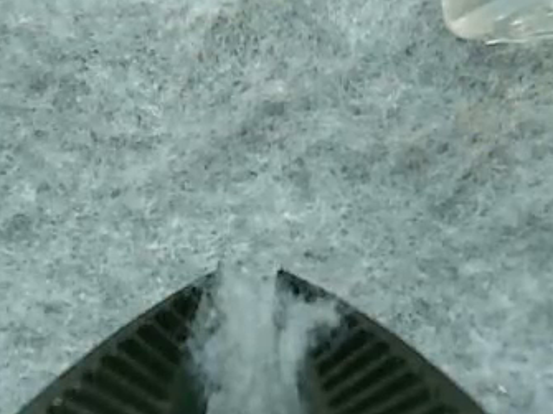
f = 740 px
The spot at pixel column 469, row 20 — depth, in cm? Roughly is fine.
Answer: 11
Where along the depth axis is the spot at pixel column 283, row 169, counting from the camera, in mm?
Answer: 138
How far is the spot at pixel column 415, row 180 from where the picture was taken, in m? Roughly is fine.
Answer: 0.14
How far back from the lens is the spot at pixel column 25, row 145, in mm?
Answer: 142
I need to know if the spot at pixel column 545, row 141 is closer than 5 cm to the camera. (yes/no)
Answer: no
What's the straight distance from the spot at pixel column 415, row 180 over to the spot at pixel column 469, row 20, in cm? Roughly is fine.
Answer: 3
